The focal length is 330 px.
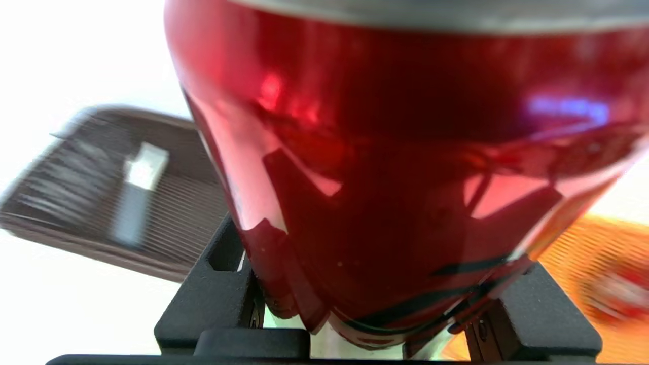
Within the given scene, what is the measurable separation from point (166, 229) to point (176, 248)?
0.110 feet

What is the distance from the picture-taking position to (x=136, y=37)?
466 millimetres

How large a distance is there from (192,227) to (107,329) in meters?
0.149

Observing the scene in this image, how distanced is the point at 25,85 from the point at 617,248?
33.45 inches

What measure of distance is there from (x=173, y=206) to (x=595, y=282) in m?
0.532

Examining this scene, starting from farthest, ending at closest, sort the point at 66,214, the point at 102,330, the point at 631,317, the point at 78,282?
the point at 66,214 > the point at 78,282 > the point at 102,330 > the point at 631,317

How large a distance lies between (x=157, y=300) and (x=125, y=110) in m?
0.345

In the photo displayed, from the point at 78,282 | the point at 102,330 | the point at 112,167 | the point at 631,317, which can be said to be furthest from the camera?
the point at 112,167

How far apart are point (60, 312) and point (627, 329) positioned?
637 mm

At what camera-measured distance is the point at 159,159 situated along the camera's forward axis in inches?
20.28

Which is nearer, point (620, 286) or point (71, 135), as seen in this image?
point (620, 286)

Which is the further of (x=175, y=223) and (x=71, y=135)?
(x=71, y=135)

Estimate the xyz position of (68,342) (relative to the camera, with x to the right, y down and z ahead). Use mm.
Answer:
(-295, 178, 373)

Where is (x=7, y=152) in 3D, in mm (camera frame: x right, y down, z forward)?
(-465, -50, 477)

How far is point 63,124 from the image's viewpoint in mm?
521

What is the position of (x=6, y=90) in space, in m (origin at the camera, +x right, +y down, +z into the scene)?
(-0.509, -0.152, 0.520)

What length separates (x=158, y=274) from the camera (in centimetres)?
42.0

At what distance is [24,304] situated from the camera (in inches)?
15.83

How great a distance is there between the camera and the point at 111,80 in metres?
0.514

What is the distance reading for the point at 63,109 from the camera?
53.1 centimetres

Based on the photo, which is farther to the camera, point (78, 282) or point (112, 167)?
point (112, 167)

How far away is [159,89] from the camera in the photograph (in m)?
0.521

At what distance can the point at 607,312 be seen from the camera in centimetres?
35.0
